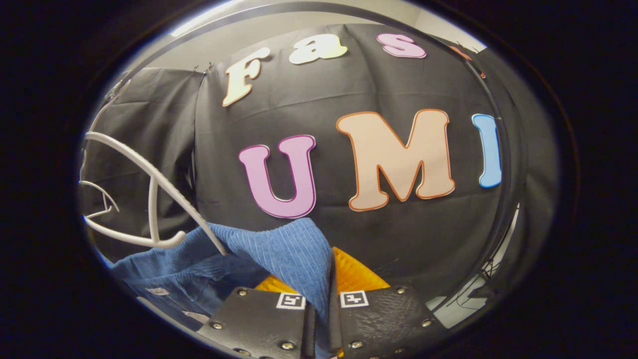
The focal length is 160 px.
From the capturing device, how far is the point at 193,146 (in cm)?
57.1

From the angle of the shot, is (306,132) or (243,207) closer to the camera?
(306,132)

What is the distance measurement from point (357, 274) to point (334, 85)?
1.786 feet

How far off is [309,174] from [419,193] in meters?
0.341

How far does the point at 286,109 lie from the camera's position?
466mm

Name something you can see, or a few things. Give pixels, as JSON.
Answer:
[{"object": "hanger", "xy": [149, 199]}]

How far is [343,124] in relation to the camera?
0.415 metres

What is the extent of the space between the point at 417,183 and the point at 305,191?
0.341 meters

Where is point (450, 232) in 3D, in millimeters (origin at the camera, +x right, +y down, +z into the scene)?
(456, 194, 388)

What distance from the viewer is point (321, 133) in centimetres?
44.8

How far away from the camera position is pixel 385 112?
39.5 centimetres

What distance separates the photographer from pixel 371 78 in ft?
1.280

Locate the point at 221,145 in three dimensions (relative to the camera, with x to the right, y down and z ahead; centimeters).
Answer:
(-41.0, -17.7, 55.0)

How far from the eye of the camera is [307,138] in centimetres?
44.6

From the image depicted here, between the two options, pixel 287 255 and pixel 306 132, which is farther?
pixel 306 132

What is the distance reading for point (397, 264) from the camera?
445 millimetres

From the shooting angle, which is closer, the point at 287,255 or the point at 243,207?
the point at 287,255

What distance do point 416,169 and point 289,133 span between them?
402mm
